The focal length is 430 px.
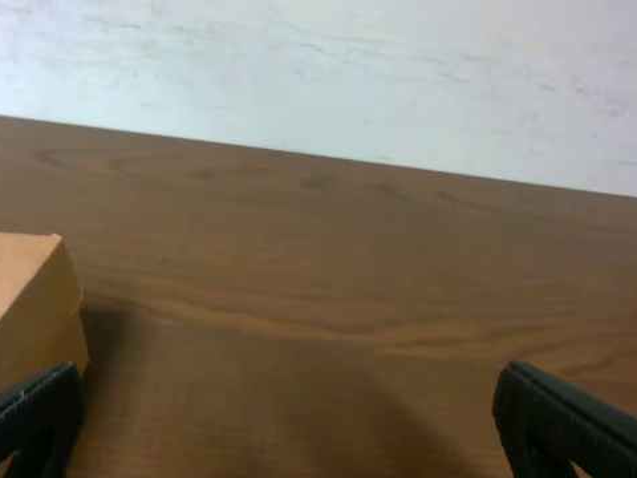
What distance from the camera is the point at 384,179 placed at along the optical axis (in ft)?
1.88

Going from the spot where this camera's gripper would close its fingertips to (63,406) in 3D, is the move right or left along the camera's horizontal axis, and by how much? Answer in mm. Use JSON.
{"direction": "left", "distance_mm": 46}

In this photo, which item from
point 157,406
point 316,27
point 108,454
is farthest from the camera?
point 316,27

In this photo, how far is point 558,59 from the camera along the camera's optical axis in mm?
533

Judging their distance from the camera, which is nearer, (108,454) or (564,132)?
(108,454)

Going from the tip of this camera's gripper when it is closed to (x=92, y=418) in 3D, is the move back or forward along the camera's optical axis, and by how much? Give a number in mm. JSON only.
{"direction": "forward", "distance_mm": 146}

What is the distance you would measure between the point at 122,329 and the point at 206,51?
0.36 m

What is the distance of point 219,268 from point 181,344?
0.09 m

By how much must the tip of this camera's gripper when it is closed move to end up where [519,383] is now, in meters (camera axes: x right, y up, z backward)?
(0.050, 0.004, 0.000)

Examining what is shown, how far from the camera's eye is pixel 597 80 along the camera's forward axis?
54.9 cm

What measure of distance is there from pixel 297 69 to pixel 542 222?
34.9 cm

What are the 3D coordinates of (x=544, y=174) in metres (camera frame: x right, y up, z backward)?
(0.312, 0.089, -0.619)

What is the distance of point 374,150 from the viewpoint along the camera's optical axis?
1.945 ft

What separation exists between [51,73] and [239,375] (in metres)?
0.49

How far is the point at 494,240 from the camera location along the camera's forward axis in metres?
0.48

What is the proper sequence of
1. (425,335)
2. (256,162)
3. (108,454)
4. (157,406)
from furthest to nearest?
(256,162)
(425,335)
(157,406)
(108,454)

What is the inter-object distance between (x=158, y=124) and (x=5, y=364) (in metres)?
0.45

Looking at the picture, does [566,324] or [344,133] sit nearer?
[566,324]

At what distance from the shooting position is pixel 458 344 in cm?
34.2

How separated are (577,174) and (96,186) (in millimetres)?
624

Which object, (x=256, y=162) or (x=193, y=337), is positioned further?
(x=256, y=162)

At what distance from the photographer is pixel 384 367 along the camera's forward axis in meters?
0.31

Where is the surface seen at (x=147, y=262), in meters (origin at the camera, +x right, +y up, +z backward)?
(-0.148, -0.020, -0.362)

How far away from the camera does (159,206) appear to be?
437 millimetres

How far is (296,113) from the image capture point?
21.98 inches

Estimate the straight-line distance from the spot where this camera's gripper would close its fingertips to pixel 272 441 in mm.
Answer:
177

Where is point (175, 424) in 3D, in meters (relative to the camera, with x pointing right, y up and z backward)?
(-0.084, -0.109, -0.248)
